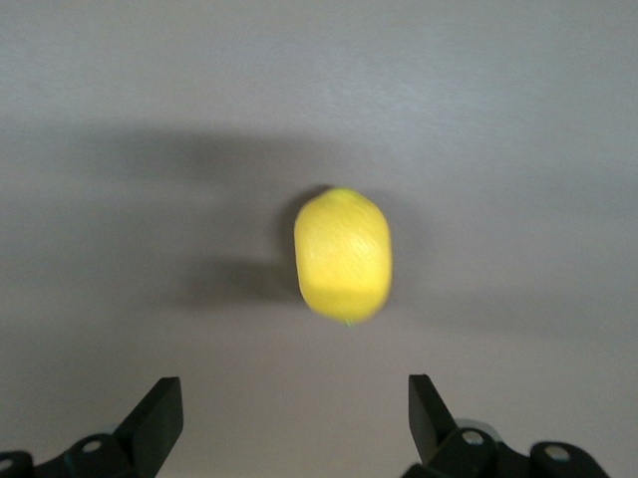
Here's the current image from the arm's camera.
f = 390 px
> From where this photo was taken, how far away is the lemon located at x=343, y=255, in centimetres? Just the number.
20.6
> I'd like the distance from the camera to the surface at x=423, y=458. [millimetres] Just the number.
126
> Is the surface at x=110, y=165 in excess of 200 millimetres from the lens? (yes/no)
Yes.
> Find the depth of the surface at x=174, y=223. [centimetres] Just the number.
25.7
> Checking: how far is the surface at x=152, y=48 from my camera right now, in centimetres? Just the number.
22.8
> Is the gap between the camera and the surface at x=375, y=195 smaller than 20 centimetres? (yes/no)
No.
